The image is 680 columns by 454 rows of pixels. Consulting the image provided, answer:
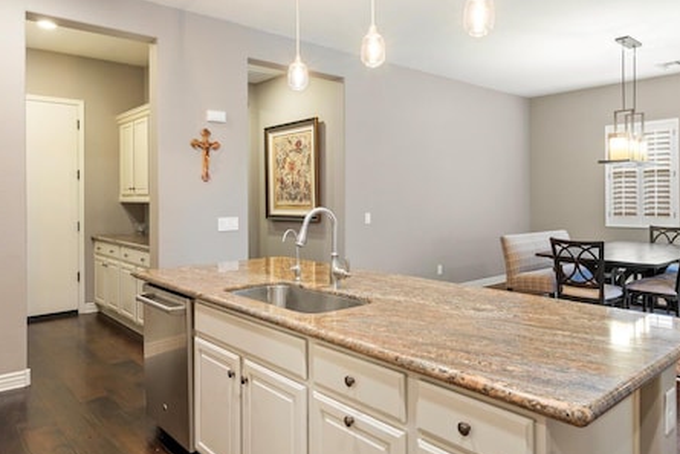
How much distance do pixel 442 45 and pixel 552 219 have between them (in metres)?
3.85

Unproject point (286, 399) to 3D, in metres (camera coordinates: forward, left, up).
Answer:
(1.85, 0.19, -0.61)

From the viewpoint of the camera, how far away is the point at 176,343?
2.50 m

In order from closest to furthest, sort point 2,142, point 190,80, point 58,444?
point 58,444 → point 2,142 → point 190,80

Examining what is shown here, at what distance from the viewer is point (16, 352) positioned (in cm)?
336

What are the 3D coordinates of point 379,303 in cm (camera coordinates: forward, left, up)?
(204, -16, -30)

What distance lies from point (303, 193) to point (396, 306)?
389 cm

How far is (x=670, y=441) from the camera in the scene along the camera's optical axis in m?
1.57

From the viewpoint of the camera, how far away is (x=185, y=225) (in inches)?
160

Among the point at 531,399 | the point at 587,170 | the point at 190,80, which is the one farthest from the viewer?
the point at 587,170

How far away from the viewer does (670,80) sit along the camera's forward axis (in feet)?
21.4

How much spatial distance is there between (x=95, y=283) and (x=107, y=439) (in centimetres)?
329

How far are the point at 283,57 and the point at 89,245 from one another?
121 inches

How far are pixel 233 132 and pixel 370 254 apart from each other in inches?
83.3

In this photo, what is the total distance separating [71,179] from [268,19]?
2.94 m

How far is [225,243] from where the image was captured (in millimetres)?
4332

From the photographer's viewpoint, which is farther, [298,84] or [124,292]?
[124,292]

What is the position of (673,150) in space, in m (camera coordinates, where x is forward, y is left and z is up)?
(6.54, -4.24, 0.99)

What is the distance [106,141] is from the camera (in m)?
5.69

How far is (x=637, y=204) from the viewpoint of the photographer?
22.5 ft

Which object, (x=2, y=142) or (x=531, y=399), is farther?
(x=2, y=142)

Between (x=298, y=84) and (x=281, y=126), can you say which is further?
(x=281, y=126)

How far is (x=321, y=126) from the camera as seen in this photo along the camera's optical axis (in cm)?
558
